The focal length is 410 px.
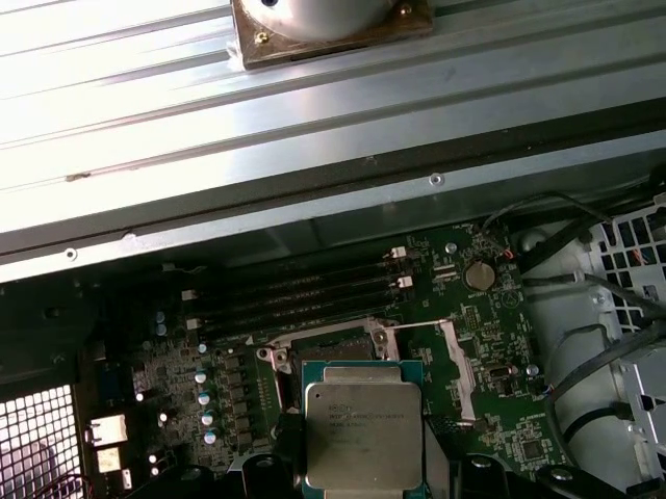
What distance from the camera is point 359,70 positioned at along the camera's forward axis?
1.073 ft

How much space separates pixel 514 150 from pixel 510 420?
0.208m

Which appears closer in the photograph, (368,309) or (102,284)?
(102,284)

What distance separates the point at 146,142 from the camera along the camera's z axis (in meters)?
0.327

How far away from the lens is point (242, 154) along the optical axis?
32.2 centimetres

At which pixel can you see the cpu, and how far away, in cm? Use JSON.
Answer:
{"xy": [362, 437], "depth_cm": 14.4}

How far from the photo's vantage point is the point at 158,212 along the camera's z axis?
0.152 m

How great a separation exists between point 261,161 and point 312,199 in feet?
0.606

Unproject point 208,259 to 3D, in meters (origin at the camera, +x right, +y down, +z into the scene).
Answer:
(-0.081, 0.003, 0.269)

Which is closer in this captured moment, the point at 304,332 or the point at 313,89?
the point at 304,332

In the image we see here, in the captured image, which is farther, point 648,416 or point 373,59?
point 373,59

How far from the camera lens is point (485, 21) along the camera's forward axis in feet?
1.075

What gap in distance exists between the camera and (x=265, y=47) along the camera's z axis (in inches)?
12.89

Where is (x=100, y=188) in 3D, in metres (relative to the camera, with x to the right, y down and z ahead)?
(-0.185, -0.053, 0.324)

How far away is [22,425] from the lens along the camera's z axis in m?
0.217

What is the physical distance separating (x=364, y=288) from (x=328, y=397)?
15.1 centimetres

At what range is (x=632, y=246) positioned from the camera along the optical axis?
0.866 ft

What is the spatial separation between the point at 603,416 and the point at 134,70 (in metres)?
0.444
